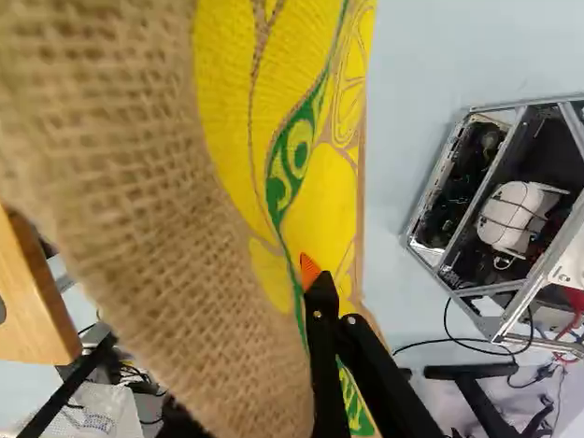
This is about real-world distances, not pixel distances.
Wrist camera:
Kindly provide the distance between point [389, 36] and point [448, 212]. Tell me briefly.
Roughly 641 millimeters.
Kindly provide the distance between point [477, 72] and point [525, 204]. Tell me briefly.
Roughly 587 millimeters.
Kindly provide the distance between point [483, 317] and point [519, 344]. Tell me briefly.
Roughly 88 millimeters.
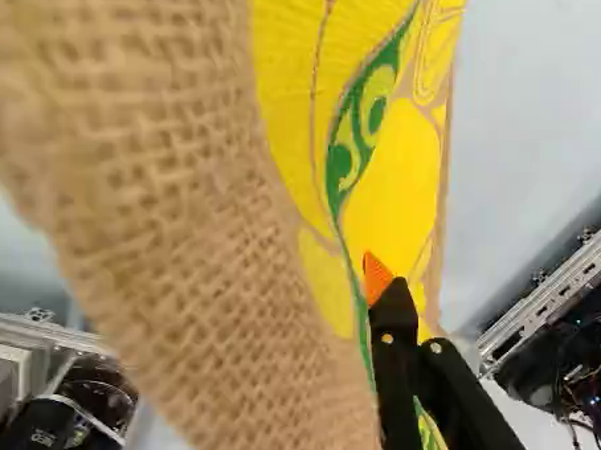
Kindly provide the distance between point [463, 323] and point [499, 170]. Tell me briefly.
Roughly 313 millimeters.
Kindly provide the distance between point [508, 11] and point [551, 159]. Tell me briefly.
Roughly 223 millimeters.
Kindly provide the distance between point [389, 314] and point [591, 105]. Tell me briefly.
Roughly 490 millimeters.
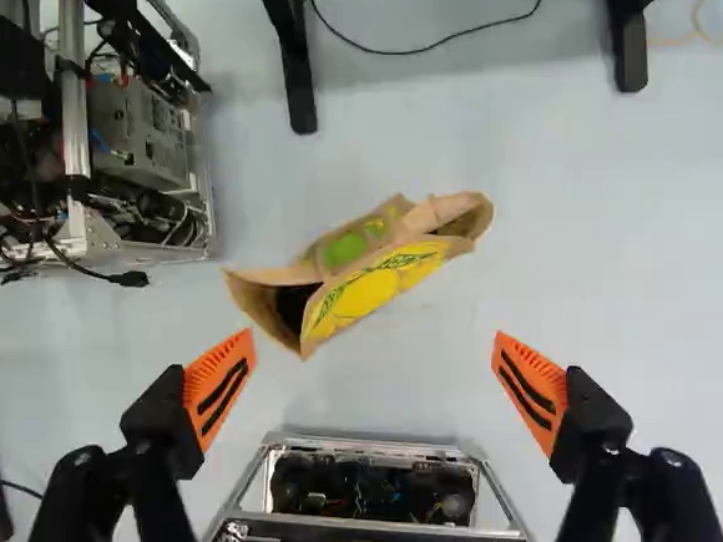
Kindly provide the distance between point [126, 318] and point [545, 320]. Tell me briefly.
Roughly 1136 millimeters.
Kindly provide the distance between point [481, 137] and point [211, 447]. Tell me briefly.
Roughly 1112 millimeters.
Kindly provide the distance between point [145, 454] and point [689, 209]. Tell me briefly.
Roughly 1182 millimeters.
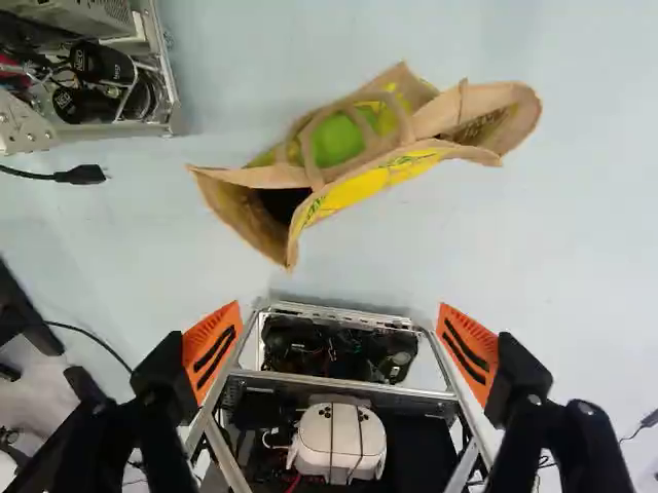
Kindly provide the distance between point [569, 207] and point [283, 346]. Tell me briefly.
Roughly 884 millimeters.
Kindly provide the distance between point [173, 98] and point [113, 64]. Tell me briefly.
Roughly 120 millimeters.
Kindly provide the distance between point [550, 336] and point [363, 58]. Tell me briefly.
Roughly 1077 millimeters.
